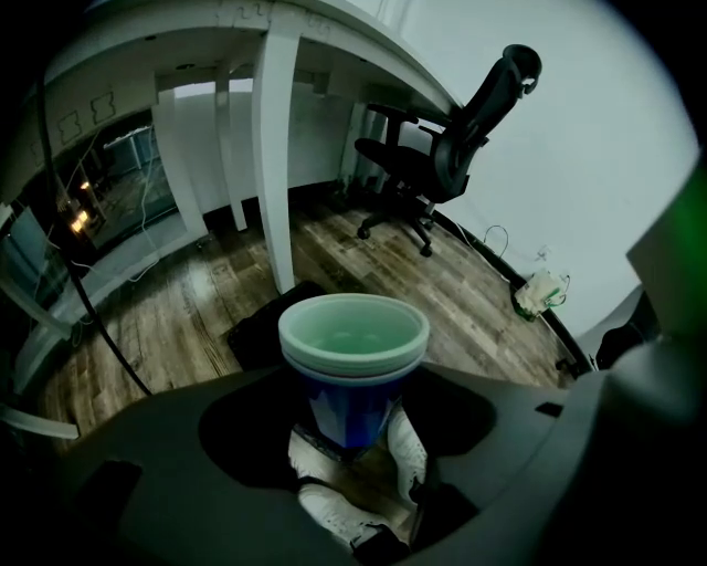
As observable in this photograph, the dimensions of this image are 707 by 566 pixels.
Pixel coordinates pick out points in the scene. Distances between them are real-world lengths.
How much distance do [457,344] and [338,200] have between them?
3.821 ft

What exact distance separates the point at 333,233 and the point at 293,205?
386 millimetres

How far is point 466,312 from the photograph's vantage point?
75.9 centimetres

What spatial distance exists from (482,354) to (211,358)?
3.459 feet

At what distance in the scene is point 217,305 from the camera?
1.654 feet

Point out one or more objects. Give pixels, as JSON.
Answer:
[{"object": "nested paper cups", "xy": [351, 356]}]

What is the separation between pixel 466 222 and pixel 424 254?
1.926 feet

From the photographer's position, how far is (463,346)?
0.631 m

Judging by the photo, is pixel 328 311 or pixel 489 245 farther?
pixel 489 245

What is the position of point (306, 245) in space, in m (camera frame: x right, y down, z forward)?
(-0.233, -0.184, 0.796)

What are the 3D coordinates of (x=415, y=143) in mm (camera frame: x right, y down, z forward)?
(470, -1064, 1007)

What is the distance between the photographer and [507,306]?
87.4 cm

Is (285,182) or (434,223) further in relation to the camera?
(434,223)

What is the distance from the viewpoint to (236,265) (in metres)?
0.625

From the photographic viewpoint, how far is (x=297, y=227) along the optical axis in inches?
34.28

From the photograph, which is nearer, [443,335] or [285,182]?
[285,182]

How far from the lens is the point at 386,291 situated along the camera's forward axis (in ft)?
2.390

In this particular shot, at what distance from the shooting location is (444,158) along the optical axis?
53.8cm
